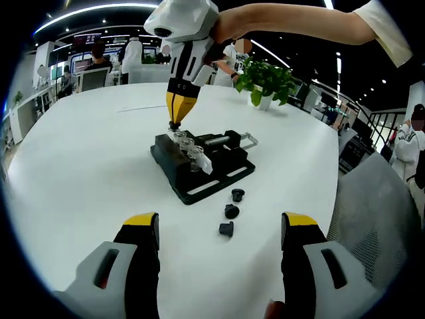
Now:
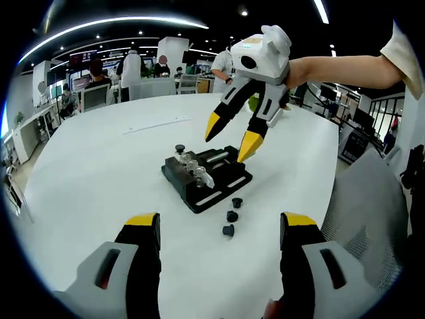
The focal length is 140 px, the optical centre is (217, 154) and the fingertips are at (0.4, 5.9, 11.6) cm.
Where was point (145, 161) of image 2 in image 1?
[135, 140]
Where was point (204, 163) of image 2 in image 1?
[201, 144]
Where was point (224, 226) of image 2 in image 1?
[221, 224]
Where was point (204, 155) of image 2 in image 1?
[202, 138]
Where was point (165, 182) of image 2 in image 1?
[153, 164]
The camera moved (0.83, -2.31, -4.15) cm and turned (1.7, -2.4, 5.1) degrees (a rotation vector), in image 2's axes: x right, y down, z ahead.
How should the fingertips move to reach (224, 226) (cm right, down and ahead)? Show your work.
In image 1: (221, 224)
Lens distortion: small
With the camera's turn undone = (221, 224) rotated by (-1.7, 2.4, -5.1) degrees = (233, 229)
Parallax in x = 233 - 224 = 9 px, too small to triangulate
Depth: about 18.5 cm
Right of the camera: about 1.0 cm
Down from the camera: about 10.6 cm
From the fingertips = (right, down, depth) - fingertips = (1.0, 10.6, 18.5) - (0.4, 5.9, 11.6) = (0.6, 4.7, 6.9) cm
Between the fingers? no
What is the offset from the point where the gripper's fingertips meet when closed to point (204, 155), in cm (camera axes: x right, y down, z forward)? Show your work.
In image 1: (202, 138)
Lens distortion: small
With the camera's turn undone = (202, 138) rotated by (-1.7, 2.4, -5.1) degrees = (207, 143)
Parallax in y = 143 - 155 = -12 px
Pixels from centre = 143 - 154 = -11 px
Depth = (focal length * move down - pixels from centre * move ahead) / parallax = (140 * (-2.31) - (-11) * (-4.15)) / (-12) = (-323.4 - 45.65) / (-12) = -369.05 / (-12) = 30.8 cm
Right of the camera: about -2.7 cm
Down from the camera: about 0.3 cm
From the fingertips = (right, down, depth) - fingertips = (-2.7, 0.3, 30.8) - (0.4, 5.9, 11.6) = (-3.1, -5.6, 19.2) cm
Between the fingers? no
